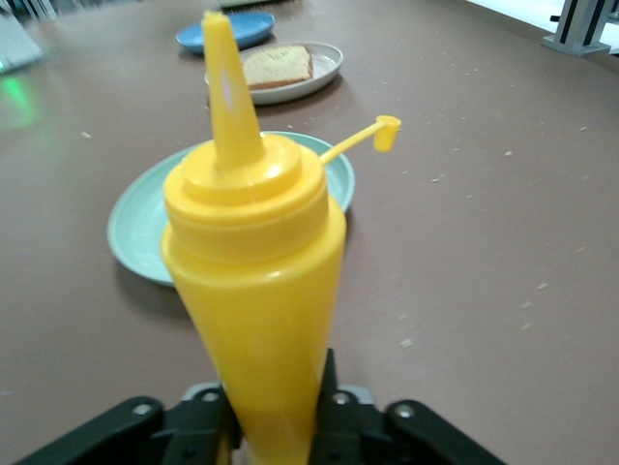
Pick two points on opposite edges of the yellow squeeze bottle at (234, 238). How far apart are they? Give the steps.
Real size ≈ 3.5 cm
Endpoints: (166, 229), (341, 253)
Apparent size = √((341 - 166)² + (253 - 229)²) = 177 px
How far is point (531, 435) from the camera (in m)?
0.17
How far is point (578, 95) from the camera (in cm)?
40.5
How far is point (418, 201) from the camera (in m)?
0.31
